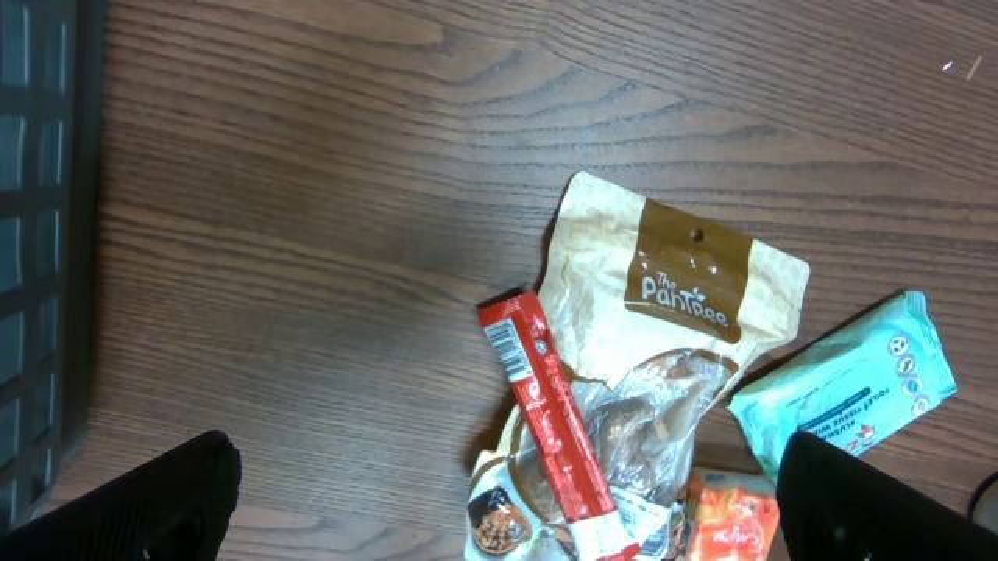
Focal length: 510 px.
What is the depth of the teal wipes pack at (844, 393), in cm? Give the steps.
True span: about 12.6 cm
Opposite edges: (752, 447), (939, 340)
Span in the image = sqrt((939 - 752)^2 + (447 - 340)^2) = 215 px
Distance = focal length * true span / span in the image = 510 * 12.6 / 215 = 29.9 cm
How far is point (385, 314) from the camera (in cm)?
27.5
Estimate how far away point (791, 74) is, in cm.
27.0
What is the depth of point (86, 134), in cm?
22.4
